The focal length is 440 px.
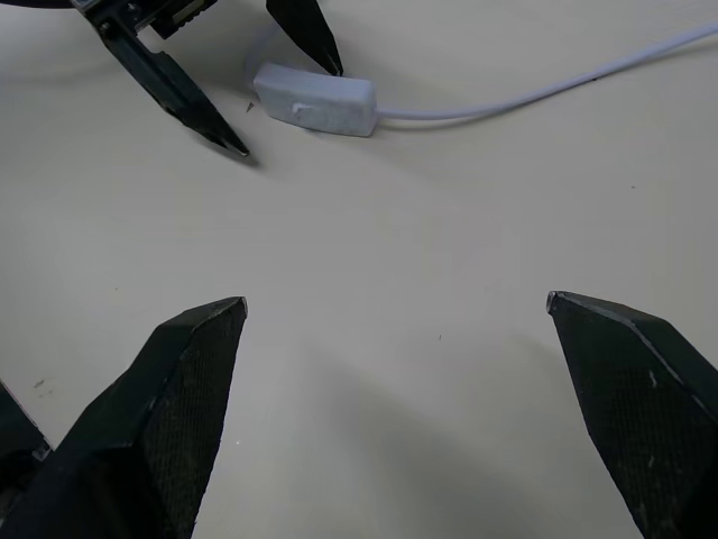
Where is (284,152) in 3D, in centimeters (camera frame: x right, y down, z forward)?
(-3.3, -5.6, 21.2)

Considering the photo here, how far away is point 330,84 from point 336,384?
130 millimetres

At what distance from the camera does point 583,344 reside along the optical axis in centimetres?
8.7

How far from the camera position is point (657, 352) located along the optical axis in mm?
67

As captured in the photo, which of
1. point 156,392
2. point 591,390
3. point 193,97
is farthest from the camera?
point 193,97

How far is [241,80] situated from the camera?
234 mm

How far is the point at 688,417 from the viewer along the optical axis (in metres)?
0.060

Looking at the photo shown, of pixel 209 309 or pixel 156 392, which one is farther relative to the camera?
pixel 209 309

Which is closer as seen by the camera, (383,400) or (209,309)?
(209,309)

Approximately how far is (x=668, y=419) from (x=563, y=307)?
3.6 centimetres

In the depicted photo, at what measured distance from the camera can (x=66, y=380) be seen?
172 mm

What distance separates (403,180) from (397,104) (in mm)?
45

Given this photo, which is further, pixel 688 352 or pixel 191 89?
pixel 191 89

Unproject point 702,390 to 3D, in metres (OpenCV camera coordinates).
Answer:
(0.048, 0.017, 0.060)

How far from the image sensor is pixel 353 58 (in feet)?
0.757

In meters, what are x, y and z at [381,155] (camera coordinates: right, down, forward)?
(0.013, -0.053, 0.205)

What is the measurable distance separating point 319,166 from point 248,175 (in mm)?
34

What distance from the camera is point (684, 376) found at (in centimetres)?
6.3

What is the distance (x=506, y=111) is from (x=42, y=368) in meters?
0.230

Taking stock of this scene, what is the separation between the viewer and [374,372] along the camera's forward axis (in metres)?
0.143

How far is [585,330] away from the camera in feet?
0.286

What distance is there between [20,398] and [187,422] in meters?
0.147

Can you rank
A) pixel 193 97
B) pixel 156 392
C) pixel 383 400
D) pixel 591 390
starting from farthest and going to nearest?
pixel 193 97 > pixel 383 400 > pixel 591 390 > pixel 156 392
